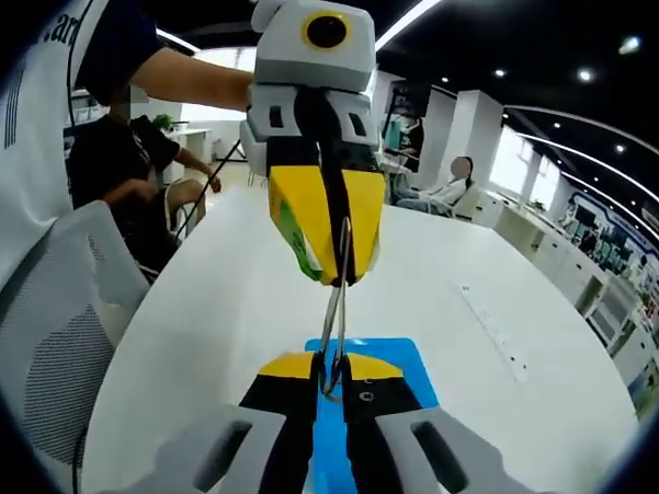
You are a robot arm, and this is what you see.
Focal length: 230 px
Relative to the camera, point (x=504, y=151) sits at a depth of 138.7 inches.
For point (x=249, y=113) versus point (x=348, y=252), the deeper object is point (x=249, y=113).
The 3D distance between point (x=450, y=179) and point (x=249, y=113) comes to 99.4 inches.
From the look of it, point (x=530, y=264) is 26.8 inches from the camera.
The depth at point (x=450, y=179) is 84.7 inches.
From the viewpoint of this photo, point (x=476, y=251) is 25.4 inches away.
